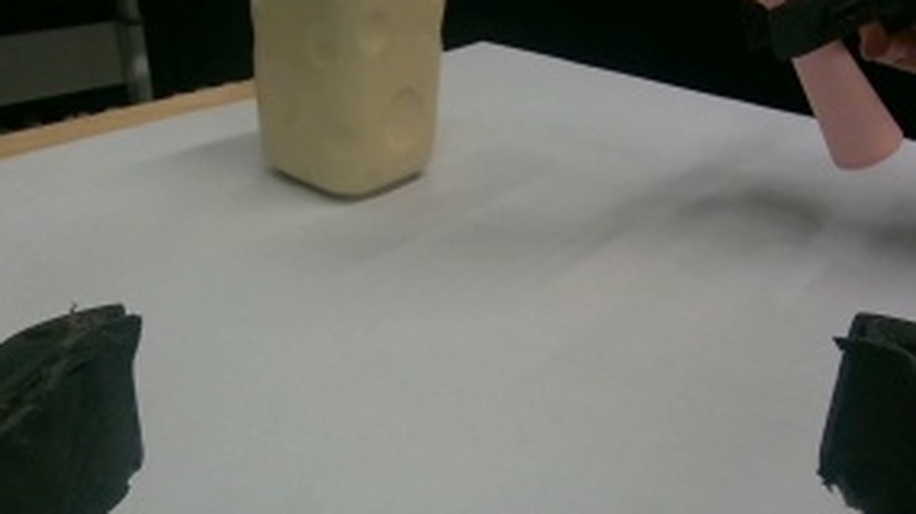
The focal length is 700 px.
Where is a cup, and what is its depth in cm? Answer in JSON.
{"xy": [345, 11], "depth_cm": 32.4}
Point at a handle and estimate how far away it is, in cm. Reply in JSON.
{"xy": [862, 133], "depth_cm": 32.5}
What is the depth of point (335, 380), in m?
0.26
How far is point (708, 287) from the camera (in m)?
0.33
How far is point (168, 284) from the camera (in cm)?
30.5
